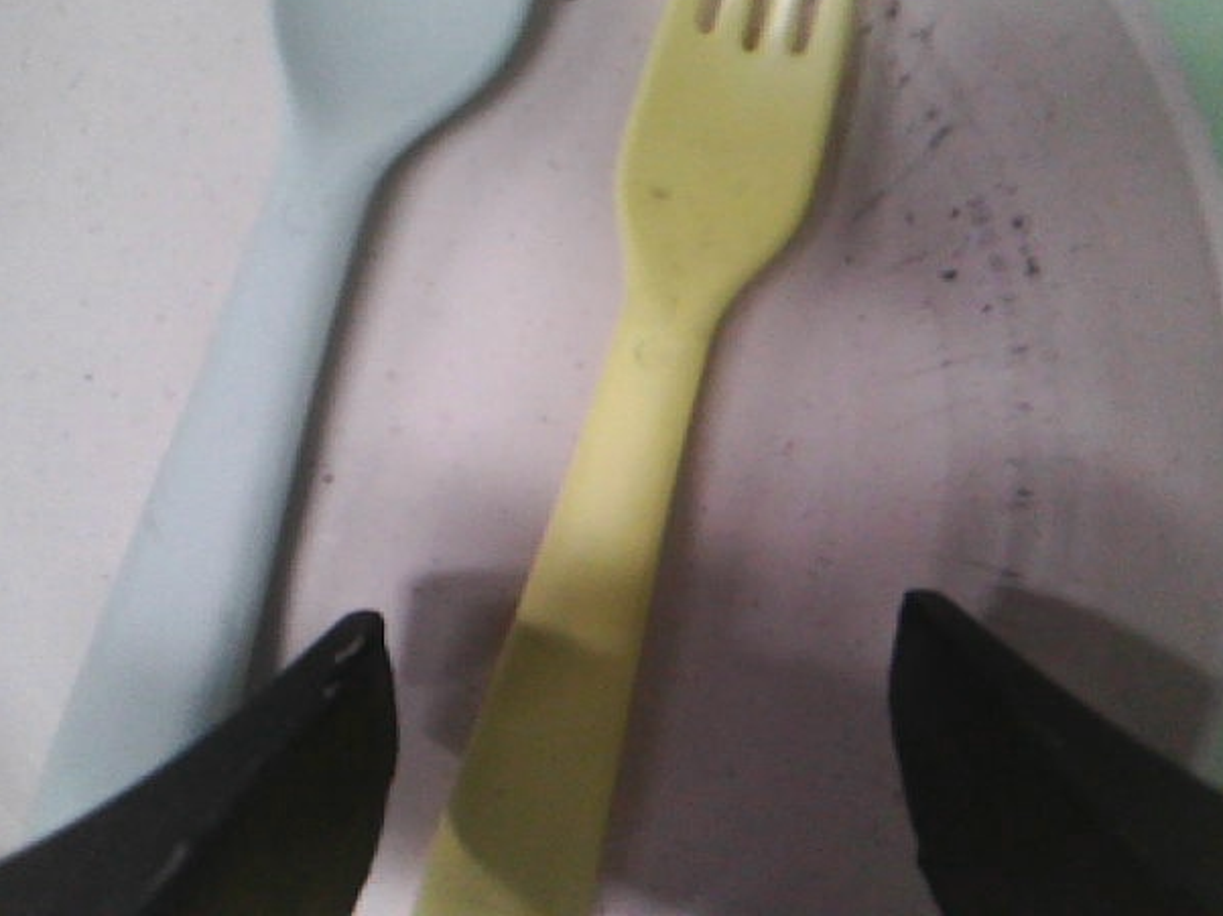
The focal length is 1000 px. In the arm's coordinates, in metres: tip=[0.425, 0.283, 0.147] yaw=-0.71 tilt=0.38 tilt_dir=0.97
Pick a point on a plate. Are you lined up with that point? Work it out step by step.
Plate: pixel (980, 393)
Going straight down, the gripper lands at: (667, 650)
Gap right in the picture ≈ 0.041 m
Gap up in the picture ≈ 0.032 m
Picture right, in the arm's axes = (cos(yaw), sin(yaw)) = (cos(-0.71), sin(-0.71)) = (0.758, -0.652)
Picture up, in the arm's axes = (-sin(yaw), cos(yaw)) = (0.652, 0.758)
Move = gap right × picture right + gap up × picture up = 0.041 × (0.758, -0.652) + 0.032 × (0.652, 0.758) = (0.052, -0.002) m
Target = tip + move = (0.425, 0.283) + (0.052, -0.002) = (0.477, 0.281) m
Distance to move = √(0.052² + (-0.002)²) = 0.052 m
Lined up (within 0.02 m)? 0.052 ≥ 0.02, so no
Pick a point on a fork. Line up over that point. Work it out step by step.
Fork: pixel (728, 135)
Going straight down, the gripper lands at: (667, 650)
Gap right in the picture ≈ 0.009 m
Gap up in the picture ≈ 0.065 m
Picture right, in the arm's axes = (cos(yaw), sin(yaw)) = (cos(-0.71), sin(-0.71)) = (0.758, -0.652)
Picture up, in the arm's axes = (-sin(yaw), cos(yaw)) = (0.652, 0.758)
Move = gap right × picture right + gap up × picture up = 0.009 × (0.758, -0.652) + 0.065 × (0.652, 0.758) = (0.049, 0.043) m
Target = tip + move = (0.425, 0.283) + (0.049, 0.043) = (0.474, 0.326) m
Distance to move = √(0.049² + 0.043²) = 0.065 m
Lined up before the move (within 0.02 m)? 0.065 ≥ 0.02, so no
